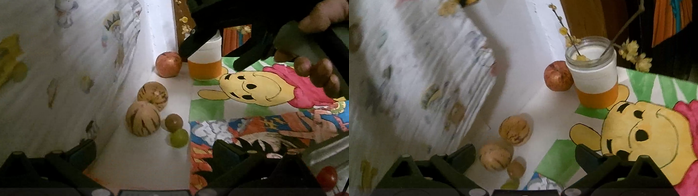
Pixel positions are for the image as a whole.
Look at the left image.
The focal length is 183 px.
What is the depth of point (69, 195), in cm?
5.3
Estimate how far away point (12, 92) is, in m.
0.088
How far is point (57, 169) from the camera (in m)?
0.071
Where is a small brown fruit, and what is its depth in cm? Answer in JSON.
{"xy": [174, 122], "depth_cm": 26.1}
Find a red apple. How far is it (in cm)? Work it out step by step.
Location: (169, 68)
Edges: (155, 64), (181, 64)
Span in pixels = 181 - 155 = 26 px
Real span: about 6.3 cm
Depth = focal length * real span / span in pixels = 183 * 6.3 / 26 = 44.3 cm
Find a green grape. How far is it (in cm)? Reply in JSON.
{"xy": [178, 138], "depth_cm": 23.8}
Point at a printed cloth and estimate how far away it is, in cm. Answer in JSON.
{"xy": [41, 37], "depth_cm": 11.0}
